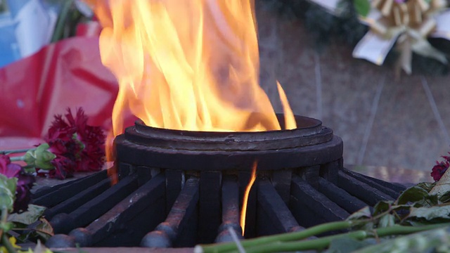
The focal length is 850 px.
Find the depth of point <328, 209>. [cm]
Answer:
74.1
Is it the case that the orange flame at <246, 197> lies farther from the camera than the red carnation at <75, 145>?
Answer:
nope
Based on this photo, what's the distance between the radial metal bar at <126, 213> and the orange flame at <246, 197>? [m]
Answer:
0.118
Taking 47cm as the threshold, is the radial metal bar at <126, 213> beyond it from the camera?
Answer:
yep
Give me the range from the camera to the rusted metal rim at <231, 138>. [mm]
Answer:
793
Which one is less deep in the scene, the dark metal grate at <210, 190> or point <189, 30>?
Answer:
dark metal grate at <210, 190>
